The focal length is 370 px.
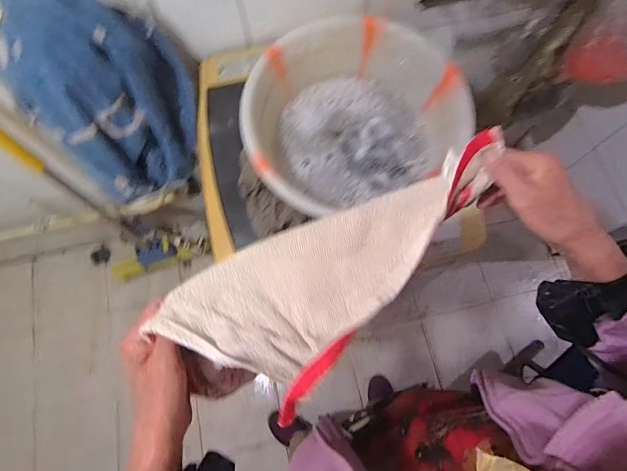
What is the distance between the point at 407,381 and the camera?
1.288 metres

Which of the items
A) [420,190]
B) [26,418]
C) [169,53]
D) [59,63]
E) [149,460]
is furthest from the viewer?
[26,418]

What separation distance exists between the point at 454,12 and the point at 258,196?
1.913 ft

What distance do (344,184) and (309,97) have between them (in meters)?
0.183

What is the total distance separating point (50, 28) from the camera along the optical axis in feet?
1.663

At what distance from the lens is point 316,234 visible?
1.131 ft

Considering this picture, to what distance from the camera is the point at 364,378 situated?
4.198 ft

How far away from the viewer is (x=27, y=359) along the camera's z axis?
1.314 m

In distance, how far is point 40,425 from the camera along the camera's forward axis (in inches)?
49.57

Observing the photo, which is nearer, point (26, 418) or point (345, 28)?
point (345, 28)

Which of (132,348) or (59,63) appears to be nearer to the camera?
(132,348)

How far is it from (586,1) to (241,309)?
86.9cm

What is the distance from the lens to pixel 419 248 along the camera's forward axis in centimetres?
33.1

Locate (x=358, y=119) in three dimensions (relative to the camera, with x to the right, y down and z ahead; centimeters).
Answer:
(8.0, -20.7, 66.7)

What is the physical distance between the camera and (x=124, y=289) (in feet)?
4.519

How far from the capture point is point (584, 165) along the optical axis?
110.4cm

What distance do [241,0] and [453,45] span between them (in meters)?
0.479

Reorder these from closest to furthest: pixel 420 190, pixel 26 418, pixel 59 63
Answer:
1. pixel 420 190
2. pixel 59 63
3. pixel 26 418

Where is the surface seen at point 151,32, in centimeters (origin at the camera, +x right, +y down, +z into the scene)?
(-27.5, -34.6, 63.4)

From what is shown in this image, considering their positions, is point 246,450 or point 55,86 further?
point 246,450

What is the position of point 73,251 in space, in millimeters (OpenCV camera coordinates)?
(-900, 59, 1397)

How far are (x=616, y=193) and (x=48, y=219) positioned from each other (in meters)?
1.690

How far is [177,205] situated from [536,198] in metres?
1.296
